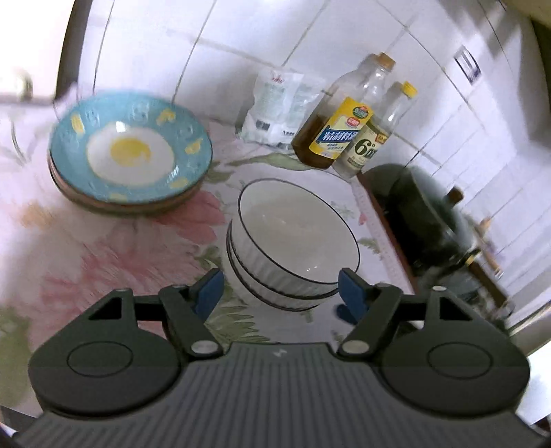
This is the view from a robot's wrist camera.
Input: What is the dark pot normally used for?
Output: Cooking food
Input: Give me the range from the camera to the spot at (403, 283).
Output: 38.3 centimetres
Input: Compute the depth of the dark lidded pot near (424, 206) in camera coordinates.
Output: 46.2 centimetres
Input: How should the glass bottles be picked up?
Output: Grip one bottle at a time firmly around its body and keep it upright, since glass can break if dropped.
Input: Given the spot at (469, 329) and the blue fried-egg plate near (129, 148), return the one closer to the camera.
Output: The spot at (469, 329)
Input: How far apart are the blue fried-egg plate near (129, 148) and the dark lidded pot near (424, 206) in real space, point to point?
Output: 52.4 centimetres
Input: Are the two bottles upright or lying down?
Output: Both bottles are standing upright.
